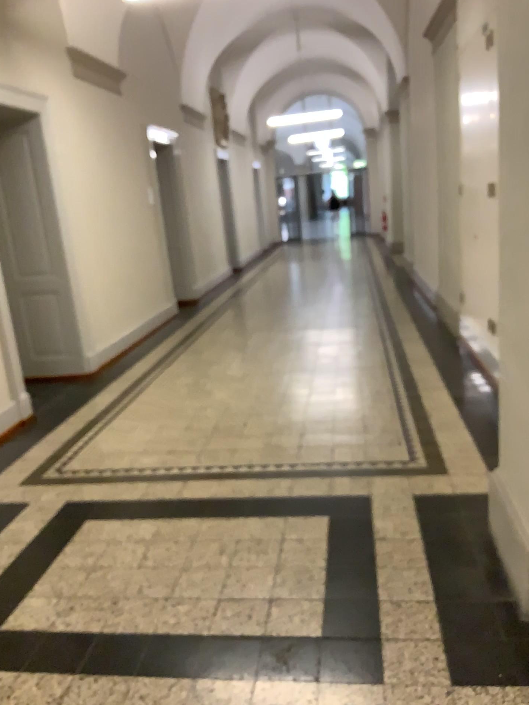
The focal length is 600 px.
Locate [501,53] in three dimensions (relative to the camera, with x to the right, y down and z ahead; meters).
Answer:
(0.77, -0.97, 1.94)

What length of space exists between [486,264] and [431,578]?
2572 mm

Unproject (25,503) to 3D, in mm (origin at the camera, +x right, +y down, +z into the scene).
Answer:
(-1296, 818, 3245)

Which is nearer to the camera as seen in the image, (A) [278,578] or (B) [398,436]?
(A) [278,578]

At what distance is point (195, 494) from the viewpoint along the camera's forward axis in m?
3.17

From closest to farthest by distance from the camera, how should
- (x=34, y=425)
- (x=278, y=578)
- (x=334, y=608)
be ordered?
(x=334, y=608)
(x=278, y=578)
(x=34, y=425)

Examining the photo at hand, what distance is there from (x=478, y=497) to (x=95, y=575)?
5.89ft

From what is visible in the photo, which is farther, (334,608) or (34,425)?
(34,425)

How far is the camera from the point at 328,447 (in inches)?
141

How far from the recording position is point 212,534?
277 centimetres

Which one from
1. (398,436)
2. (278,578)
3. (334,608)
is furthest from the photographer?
(398,436)

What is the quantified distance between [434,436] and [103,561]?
79.7 inches

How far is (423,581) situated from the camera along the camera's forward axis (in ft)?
7.53

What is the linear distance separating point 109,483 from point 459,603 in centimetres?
202

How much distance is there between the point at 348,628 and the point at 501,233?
1459 millimetres

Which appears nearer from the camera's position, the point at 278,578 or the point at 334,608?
the point at 334,608

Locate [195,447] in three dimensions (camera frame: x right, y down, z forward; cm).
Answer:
(-44, 60, 377)

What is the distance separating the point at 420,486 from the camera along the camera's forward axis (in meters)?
3.02

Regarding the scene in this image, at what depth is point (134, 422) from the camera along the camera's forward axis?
431 centimetres

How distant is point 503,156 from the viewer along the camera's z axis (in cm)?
198

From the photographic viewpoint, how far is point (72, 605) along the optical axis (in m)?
2.33

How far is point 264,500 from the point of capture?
3037mm

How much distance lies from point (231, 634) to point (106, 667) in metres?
0.43
